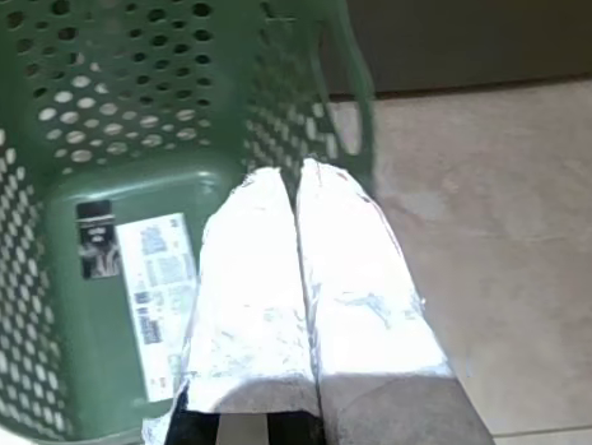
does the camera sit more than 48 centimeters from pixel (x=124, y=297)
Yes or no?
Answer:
Yes.
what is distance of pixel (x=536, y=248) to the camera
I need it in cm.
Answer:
Approximately 86.9 centimeters.
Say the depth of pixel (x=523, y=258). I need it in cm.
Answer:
Approximately 86.2 centimeters.
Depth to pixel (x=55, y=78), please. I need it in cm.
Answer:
Approximately 72.1 centimeters.
